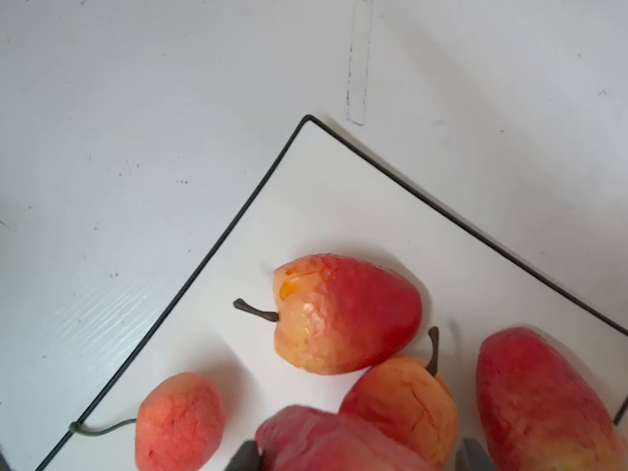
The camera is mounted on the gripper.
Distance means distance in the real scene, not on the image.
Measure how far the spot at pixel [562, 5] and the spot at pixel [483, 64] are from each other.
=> 0.073 m
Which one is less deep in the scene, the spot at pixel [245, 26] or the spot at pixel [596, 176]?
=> the spot at pixel [596, 176]
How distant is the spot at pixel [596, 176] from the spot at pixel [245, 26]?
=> 0.245 m
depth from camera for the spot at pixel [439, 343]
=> 0.196 m
